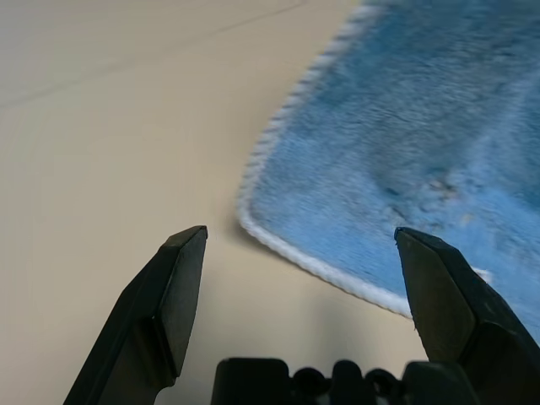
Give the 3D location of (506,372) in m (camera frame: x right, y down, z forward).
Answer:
(0.048, 0.035, 0.069)

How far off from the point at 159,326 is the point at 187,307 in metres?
0.023

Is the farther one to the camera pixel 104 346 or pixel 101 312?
pixel 101 312

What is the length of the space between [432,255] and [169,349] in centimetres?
7.5

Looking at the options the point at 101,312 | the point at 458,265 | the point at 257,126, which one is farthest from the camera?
the point at 257,126

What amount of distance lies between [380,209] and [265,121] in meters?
0.147

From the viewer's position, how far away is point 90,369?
64mm

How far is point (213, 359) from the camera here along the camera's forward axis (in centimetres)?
17.7

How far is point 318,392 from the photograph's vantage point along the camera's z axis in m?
0.061

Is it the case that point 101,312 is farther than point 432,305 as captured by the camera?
Yes

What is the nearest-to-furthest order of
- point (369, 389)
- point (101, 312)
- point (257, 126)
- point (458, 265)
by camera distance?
1. point (369, 389)
2. point (458, 265)
3. point (101, 312)
4. point (257, 126)

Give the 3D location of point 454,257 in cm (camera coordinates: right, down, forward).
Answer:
(5.0, 1.5, 9.2)

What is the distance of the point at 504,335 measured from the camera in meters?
0.069

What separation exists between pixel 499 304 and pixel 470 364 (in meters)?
0.016

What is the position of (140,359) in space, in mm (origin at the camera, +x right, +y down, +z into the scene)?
(-30, 35, 76)

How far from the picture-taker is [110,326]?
0.074 m

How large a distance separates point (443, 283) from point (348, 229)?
0.417 feet

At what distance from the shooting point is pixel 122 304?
3.14 inches

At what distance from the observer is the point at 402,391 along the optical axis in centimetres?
5.8

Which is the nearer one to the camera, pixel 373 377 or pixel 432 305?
pixel 373 377

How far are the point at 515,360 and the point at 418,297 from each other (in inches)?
1.36

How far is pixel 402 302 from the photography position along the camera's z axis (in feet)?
0.643

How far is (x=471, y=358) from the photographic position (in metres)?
0.076
